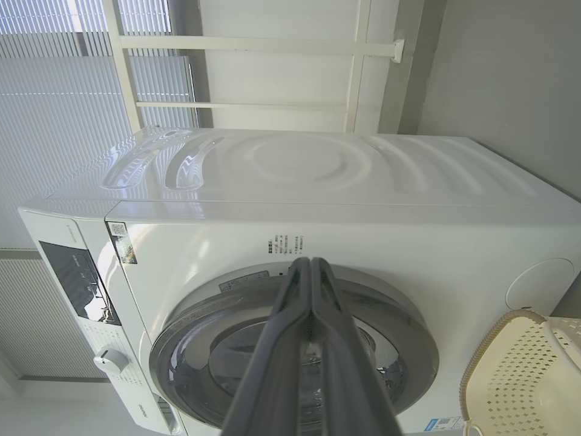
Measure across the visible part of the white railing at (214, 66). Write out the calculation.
Actual size: about 75.1 cm
Edge pixels: (115, 66), (362, 66)
Size in the image = 362 - 115 = 247 px
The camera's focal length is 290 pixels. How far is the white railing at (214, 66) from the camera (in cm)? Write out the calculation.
Distance = focal length * actual size / size in the image = 290 * 75.1 / 247 = 88.2 cm
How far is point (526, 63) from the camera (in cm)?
53.3
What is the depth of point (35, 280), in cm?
130.2
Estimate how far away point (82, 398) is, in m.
1.587
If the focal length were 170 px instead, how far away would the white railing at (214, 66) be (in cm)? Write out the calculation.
Distance = focal length * actual size / size in the image = 170 * 75.1 / 247 = 51.7 cm
